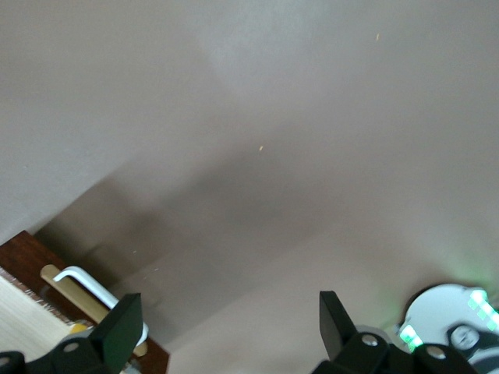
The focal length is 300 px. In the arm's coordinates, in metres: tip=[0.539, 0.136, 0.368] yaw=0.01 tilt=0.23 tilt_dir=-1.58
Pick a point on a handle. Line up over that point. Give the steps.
Handle: pixel (94, 289)
Where the gripper would land: (243, 149)
Gap right in the picture ≈ -0.221 m
Gap up in the picture ≈ -0.177 m
Picture right, in the arm's axes = (cos(yaw), sin(yaw)) = (cos(0.01), sin(0.01)) = (1.000, 0.010)
Picture up, in the arm's axes = (-sin(yaw), cos(yaw)) = (-0.010, 1.000)
Move = gap right × picture right + gap up × picture up = -0.221 × (1.000, 0.010) + (-0.177) × (-0.010, 1.000) = (-0.219, -0.179) m
New position = tip + move = (0.539, 0.136) + (-0.219, -0.179) = (0.320, -0.043) m
Distance to move = √((-0.219)² + (-0.179)²) = 0.283 m
Lined up to begin with (within 0.02 m)? 0.283 ≥ 0.02, so no
